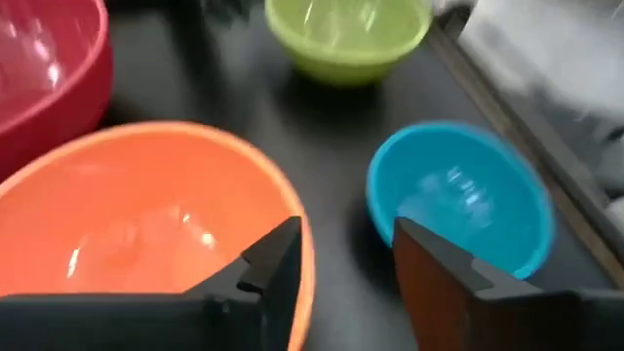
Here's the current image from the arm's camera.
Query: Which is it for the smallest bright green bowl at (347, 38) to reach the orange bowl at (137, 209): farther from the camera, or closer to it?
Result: closer
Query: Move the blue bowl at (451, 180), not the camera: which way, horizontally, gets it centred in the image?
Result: left
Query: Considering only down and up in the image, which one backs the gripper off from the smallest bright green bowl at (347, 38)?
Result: down
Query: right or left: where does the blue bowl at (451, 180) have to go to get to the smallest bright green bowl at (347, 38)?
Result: left
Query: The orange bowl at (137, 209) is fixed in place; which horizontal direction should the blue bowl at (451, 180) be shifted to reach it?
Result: left
